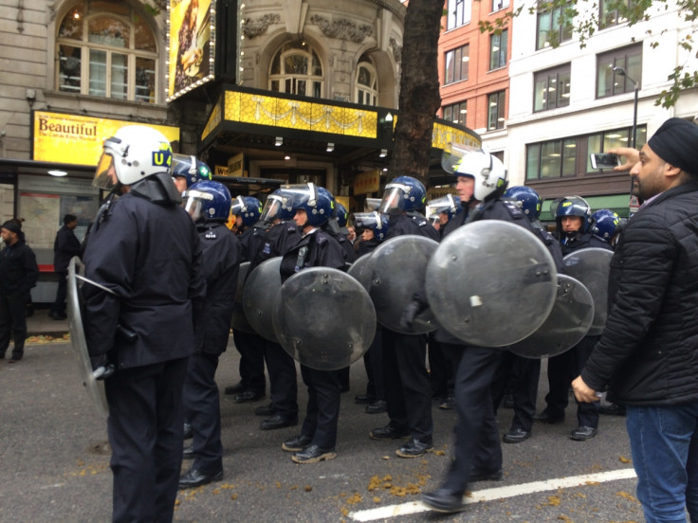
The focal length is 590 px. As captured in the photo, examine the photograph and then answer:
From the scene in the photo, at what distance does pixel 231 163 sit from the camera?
15469 mm

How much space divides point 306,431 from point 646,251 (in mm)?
3046

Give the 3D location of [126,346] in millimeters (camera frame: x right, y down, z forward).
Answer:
(-1018, 389, 2684)

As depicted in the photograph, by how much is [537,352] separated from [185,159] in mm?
3587

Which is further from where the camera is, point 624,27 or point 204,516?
point 624,27

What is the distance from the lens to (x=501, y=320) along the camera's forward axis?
3.31m

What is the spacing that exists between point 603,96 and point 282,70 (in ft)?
61.6

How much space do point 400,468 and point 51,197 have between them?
10.0 meters

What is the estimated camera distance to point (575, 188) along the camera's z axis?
29406mm

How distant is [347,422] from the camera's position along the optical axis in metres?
5.36

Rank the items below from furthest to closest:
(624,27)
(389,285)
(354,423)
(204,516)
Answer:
(624,27) → (354,423) → (389,285) → (204,516)

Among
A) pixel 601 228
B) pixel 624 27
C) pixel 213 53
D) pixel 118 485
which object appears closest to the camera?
pixel 118 485

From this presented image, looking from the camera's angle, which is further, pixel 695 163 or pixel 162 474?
pixel 162 474

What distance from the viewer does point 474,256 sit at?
3.29 meters

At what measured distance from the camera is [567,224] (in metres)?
5.81

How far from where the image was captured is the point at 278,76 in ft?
53.2

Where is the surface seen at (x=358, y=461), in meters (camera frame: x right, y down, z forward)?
(0.07, 1.47, 4.29)

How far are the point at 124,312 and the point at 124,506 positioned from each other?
88 centimetres

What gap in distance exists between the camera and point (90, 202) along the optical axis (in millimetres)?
11836

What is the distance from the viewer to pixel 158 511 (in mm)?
2873

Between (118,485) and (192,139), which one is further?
(192,139)

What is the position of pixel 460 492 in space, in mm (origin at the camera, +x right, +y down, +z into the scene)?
(635, 1316, 3340)

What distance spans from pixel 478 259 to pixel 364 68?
15259 millimetres
